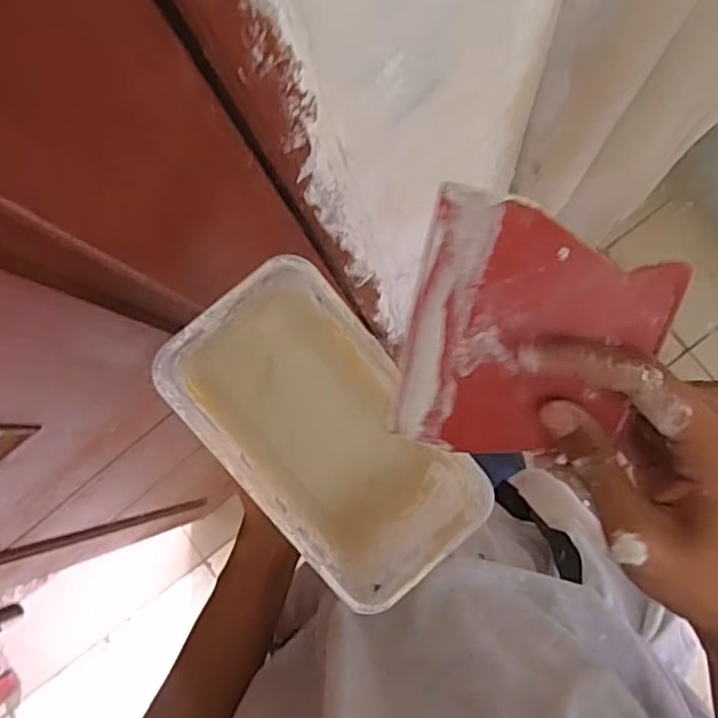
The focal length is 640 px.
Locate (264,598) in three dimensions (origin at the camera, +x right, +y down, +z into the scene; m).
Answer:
(-0.069, 0.175, 0.469)

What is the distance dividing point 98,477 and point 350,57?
1.798 ft

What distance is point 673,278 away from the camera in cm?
25.8

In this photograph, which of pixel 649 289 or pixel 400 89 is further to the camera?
pixel 400 89

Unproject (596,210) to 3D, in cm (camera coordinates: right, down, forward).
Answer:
(28.6, -17.9, 77.5)

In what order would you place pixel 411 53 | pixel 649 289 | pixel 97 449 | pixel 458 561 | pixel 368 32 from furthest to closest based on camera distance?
pixel 97 449
pixel 458 561
pixel 411 53
pixel 368 32
pixel 649 289

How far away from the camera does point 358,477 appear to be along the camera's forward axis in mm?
502

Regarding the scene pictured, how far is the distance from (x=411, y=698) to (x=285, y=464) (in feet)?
0.648

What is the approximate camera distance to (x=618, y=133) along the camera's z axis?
0.596 meters

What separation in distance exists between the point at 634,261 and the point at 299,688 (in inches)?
60.52

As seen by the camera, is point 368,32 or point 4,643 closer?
point 368,32

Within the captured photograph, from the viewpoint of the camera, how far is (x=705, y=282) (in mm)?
1538

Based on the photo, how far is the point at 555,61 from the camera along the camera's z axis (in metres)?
0.553

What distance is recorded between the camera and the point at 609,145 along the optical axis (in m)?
0.609

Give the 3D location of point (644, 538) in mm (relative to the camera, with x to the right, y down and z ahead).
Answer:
(119, 74, 267)

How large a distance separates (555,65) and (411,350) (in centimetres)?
38.0

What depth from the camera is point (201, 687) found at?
1.450 feet

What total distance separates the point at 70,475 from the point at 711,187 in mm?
1405

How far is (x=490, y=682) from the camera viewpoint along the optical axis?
36.3 cm

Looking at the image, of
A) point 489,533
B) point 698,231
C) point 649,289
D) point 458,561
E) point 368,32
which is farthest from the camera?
point 698,231

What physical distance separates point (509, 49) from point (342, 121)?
0.168m

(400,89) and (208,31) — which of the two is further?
(400,89)

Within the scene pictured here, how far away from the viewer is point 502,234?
27.5 cm
